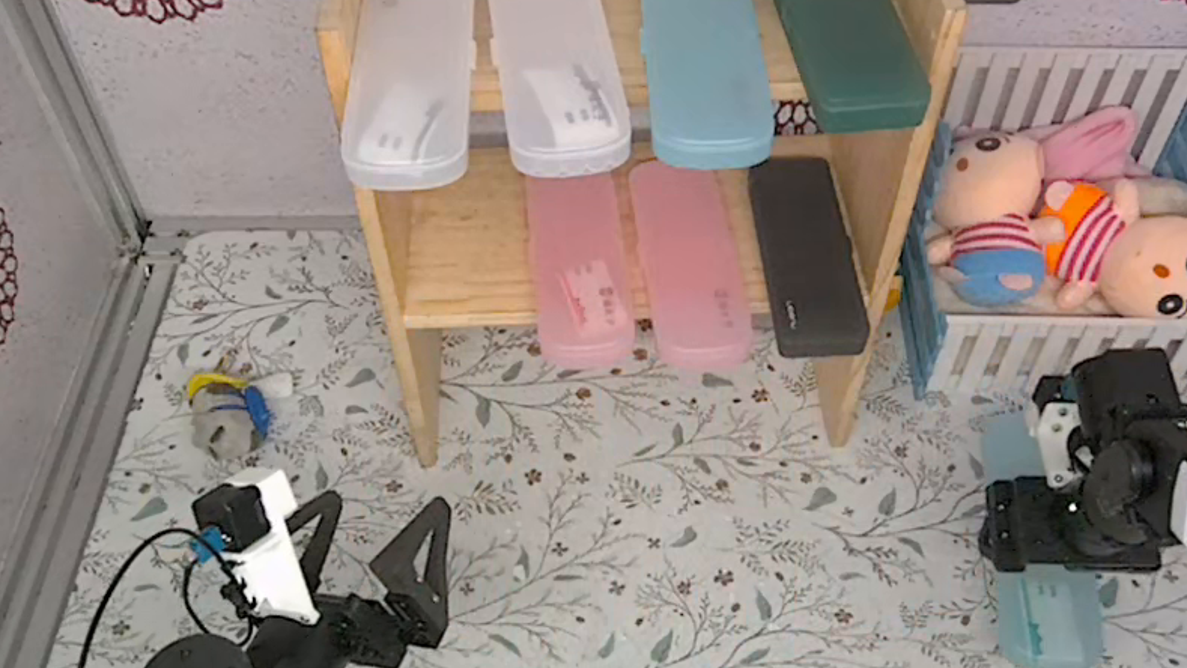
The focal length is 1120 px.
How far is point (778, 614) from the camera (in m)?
0.948
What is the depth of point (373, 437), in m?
1.066
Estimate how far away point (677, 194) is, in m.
0.948
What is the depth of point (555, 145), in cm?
66.8
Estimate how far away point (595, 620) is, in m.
0.945
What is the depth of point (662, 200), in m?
0.942
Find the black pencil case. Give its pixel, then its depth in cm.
(813, 274), 89.6 cm
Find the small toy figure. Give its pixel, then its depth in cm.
(229, 419), 101.6 cm
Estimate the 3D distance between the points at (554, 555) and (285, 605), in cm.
37.0
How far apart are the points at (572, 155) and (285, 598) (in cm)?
30.7
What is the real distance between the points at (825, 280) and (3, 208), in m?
0.753
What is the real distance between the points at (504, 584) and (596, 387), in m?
0.222
